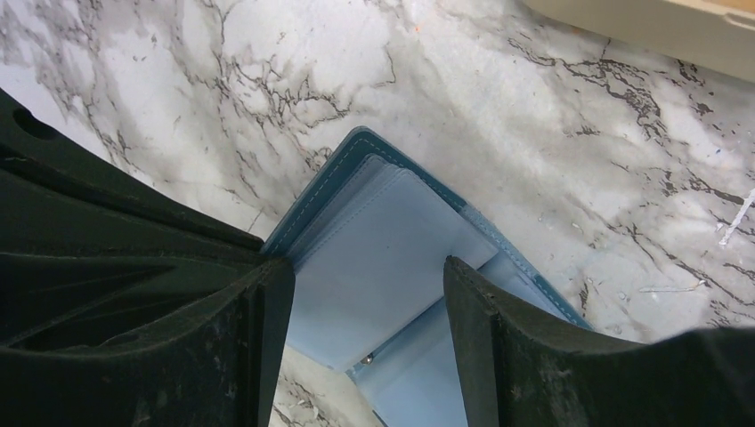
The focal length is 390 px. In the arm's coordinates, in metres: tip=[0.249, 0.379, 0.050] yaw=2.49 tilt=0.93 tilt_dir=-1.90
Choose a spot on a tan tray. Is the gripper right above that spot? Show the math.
Tan tray: at (695, 30)
Where the gripper would land: (366, 264)
Offset right in the image ≈ 0.104 m
Offset up in the image ≈ 0.071 m
Image right, in the arm's axes = (cos(yaw), sin(yaw)) = (cos(2.49), sin(2.49)) = (-0.795, 0.606)
Image up, in the arm's axes = (-sin(yaw), cos(yaw)) = (-0.606, -0.795)
Move = offset right * image right + offset up * image up = 0.104 * (-0.795, 0.606) + 0.071 * (-0.606, -0.795) = (-0.126, 0.007) m
New position = tip + move = (0.249, 0.379) + (-0.126, 0.007) = (0.123, 0.386) m
Length of the move = sqrt((-0.126)^2 + 0.007^2) = 0.126 m
Lined up (within 0.02 m)? 0.126 >= 0.02, so no
